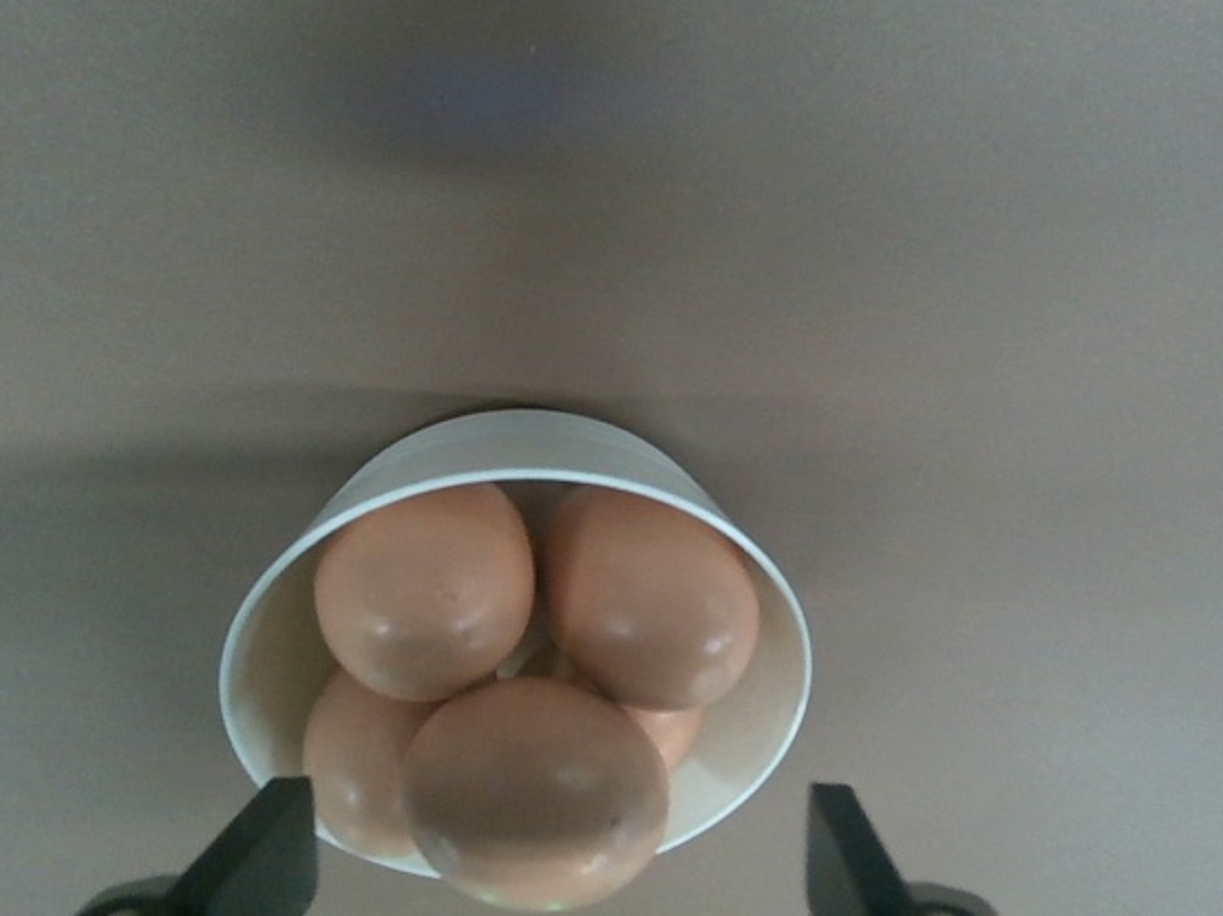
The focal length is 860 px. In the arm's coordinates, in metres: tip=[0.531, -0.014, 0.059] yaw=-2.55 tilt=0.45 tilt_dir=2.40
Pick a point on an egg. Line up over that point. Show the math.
Egg: pixel (535, 789)
Where the gripper would land: (569, 806)
Error right in the picture ~ -0.007 m
Error up in the picture ~ 0.015 m
Picture right, in the arm's axes = (cos(yaw), sin(yaw)) = (cos(-2.55), sin(-2.55)) = (-0.830, -0.558)
Picture up, in the arm's axes = (-sin(yaw), cos(yaw)) = (0.558, -0.830)
Move = error right * picture right + error up * picture up = -0.007 * (-0.830, -0.558) + 0.015 * (0.558, -0.830) = (0.014, -0.009) m
Goal = tip + move = (0.531, -0.014) + (0.014, -0.009) = (0.545, -0.023) m
Distance to move = sqrt(0.014**2 + (-0.009)**2) = 0.017 m
Lined up to begin with (within 0.02 m)? 0.017 < 0.02, so yes
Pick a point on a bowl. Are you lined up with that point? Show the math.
Bowl: pixel (778, 669)
Where the gripper would land: (569, 806)
Error right in the picture ~ 0.047 m
Error up in the picture ~ 0.006 m
Picture right, in the arm's axes = (cos(yaw), sin(yaw)) = (cos(-2.55), sin(-2.55)) = (-0.830, -0.558)
Picture up, in the arm's axes = (-sin(yaw), cos(yaw)) = (0.558, -0.830)
Move = error right * picture right + error up * picture up = 0.047 * (-0.830, -0.558) + 0.006 * (0.558, -0.830) = (-0.036, -0.031) m
Goal = tip + move = (0.531, -0.014) + (-0.036, -0.031) = (0.495, -0.045) m
Distance to move = sqrt((-0.036)**2 + (-0.031)**2) = 0.048 m
Lined up (within 0.02 m)? 0.048 >= 0.02, so no
